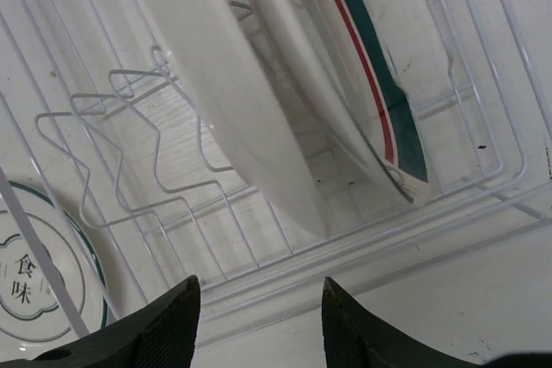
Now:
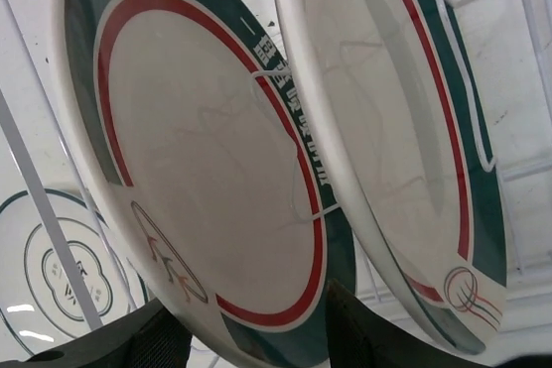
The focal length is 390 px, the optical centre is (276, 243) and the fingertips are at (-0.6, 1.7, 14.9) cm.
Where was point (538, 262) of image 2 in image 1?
[456, 189]
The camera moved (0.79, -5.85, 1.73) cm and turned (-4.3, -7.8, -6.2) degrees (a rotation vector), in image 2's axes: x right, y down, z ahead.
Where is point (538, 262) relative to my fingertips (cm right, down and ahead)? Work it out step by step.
Same point in image 1: (456, 189)
Lens distortion: small
Corrected for the turn = (456, 189) rotated by (4.3, 7.8, 6.2) degrees = (535, 178)
Disparity in y = 178 - 262 = -84 px
Pixels from centre = 178 - 243 = -65 px
Depth = (focal length * move down - pixels from centre * move ahead) / disparity = (390 * (-5.85) - (-65) * 1.73) / (-84) = (-2281.5 - (-112.45)) / (-84) = -2169.05 / (-84) = 25.8 cm
Right of the camera ~ 17.6 cm
Down from the camera ~ 1.3 cm
Offset = (right, down, depth) - fingertips = (17.6, 1.3, 25.8) - (-0.6, 1.7, 14.9) = (18.2, -0.4, 10.9) cm
If I closed now, would that point be between the fingertips? no
